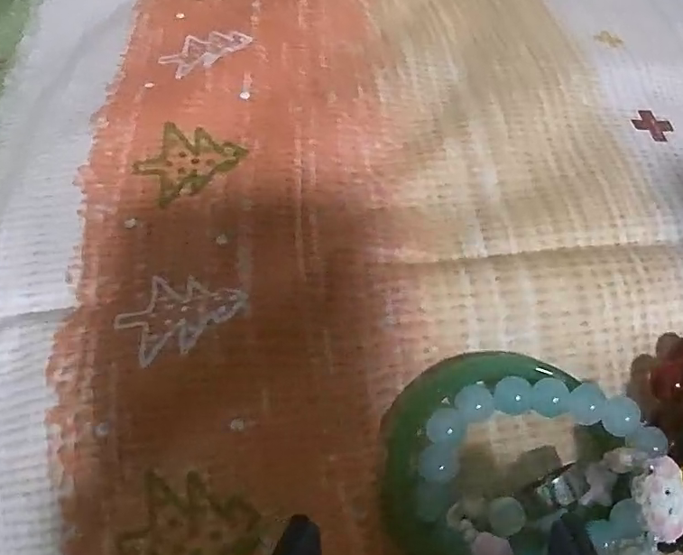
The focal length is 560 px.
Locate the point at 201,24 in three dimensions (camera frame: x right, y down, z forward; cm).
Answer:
(-7.0, -12.4, 24.4)

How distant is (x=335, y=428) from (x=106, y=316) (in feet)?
0.270

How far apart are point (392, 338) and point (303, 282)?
1.32 inches

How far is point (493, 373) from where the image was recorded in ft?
0.511

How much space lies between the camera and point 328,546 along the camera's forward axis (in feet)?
0.432

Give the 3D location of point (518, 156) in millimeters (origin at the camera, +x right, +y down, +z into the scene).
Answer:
(64, -47, 199)

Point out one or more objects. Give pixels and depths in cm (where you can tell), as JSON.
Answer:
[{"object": "striped cloth", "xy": [512, 113], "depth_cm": 21.0}, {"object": "pale blue bead bracelet", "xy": [540, 398]}, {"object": "green bangle", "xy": [400, 494]}]

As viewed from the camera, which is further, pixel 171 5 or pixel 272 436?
pixel 171 5

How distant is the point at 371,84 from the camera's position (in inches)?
8.63

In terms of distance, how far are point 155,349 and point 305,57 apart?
14.0 cm

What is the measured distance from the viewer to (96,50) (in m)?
0.241

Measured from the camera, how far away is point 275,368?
6.23 inches

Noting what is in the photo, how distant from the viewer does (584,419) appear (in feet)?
0.468

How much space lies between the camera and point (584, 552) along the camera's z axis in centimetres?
8.5

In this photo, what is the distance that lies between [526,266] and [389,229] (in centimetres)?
4.6

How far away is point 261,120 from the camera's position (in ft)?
0.689

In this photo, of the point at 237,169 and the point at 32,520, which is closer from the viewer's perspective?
the point at 32,520

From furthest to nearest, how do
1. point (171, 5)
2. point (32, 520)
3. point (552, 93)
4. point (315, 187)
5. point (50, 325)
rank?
1. point (171, 5)
2. point (552, 93)
3. point (315, 187)
4. point (50, 325)
5. point (32, 520)
